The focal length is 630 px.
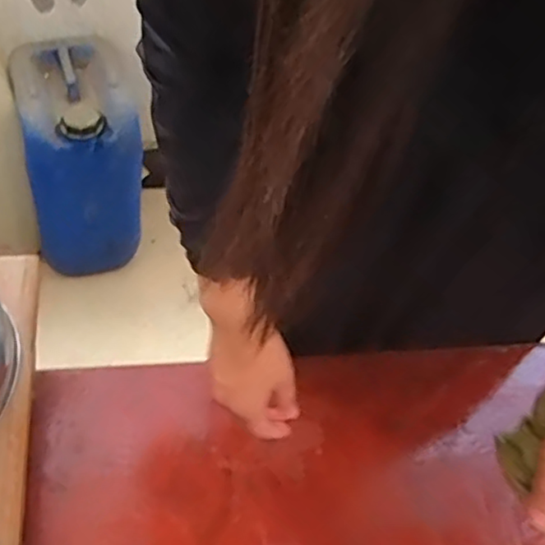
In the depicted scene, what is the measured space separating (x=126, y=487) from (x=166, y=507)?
0.142 feet

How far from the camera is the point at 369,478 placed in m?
0.64

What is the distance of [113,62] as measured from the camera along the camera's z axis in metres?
1.19

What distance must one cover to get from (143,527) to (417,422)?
313mm

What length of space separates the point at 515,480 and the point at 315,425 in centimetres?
18.8

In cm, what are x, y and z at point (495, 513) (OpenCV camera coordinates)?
(21.3, 23.7, 63.6)

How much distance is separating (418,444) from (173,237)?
2.999ft

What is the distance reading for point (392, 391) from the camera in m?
0.70

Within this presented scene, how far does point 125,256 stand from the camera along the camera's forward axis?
1.38 metres

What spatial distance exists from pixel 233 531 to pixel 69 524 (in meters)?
0.15

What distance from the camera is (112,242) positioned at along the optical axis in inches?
51.93

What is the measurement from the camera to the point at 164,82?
0.40m

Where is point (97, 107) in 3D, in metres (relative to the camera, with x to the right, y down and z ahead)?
(-0.315, -0.292, 1.115)

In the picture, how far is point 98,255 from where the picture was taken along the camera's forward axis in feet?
4.35

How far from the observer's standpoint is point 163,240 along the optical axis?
57.54 inches

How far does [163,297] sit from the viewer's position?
1412 mm

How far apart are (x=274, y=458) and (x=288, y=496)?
0.04 metres

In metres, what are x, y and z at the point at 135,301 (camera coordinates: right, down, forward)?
(-0.314, 0.066, 1.395)
